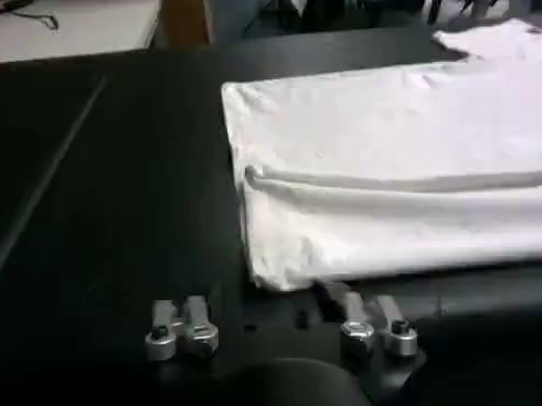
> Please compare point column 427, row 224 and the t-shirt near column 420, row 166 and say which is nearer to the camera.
point column 427, row 224
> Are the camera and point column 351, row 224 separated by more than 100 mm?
yep
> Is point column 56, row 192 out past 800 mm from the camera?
nope
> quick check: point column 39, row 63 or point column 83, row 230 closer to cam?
point column 83, row 230
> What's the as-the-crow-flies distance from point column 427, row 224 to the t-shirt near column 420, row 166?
about 80 mm
